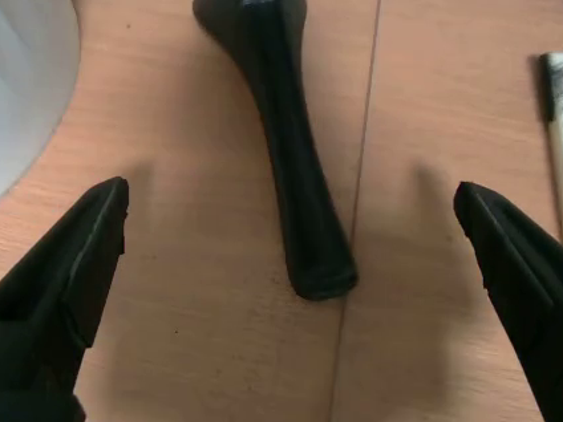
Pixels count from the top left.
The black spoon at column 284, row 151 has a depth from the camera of 17 cm.
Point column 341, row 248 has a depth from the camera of 16 cm.
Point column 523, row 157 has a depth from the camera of 19 cm.
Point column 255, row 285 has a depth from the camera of 16 cm.
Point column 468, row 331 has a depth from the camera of 16 cm.
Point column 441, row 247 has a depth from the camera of 17 cm.
